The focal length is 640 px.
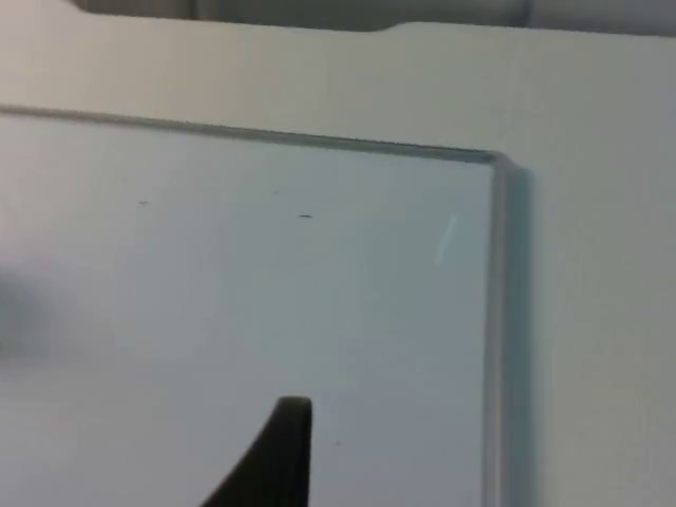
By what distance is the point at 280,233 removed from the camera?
50.6cm

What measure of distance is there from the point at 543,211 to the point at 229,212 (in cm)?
25.5

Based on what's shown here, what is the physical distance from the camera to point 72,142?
58.8cm

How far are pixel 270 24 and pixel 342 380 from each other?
0.546m

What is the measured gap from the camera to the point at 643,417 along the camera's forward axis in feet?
1.313

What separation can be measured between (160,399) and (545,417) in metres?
0.242

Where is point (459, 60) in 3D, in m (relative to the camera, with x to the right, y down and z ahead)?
(0.128, -0.221, 0.677)

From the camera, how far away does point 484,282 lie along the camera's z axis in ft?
1.544

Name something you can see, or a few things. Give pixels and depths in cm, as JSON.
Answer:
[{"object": "whiteboard", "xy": [265, 306], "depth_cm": 45.8}]

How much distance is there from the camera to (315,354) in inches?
16.97

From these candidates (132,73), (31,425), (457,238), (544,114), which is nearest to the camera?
(31,425)

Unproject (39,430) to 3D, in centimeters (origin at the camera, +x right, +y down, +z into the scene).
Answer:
(-18.2, 9.7, 39.9)

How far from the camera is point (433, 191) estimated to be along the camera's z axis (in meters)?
0.536

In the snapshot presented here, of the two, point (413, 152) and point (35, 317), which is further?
point (413, 152)

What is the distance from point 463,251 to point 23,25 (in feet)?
1.922

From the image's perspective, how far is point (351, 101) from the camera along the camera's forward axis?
63.3 cm

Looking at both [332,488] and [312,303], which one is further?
[312,303]

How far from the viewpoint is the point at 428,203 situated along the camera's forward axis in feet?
1.728
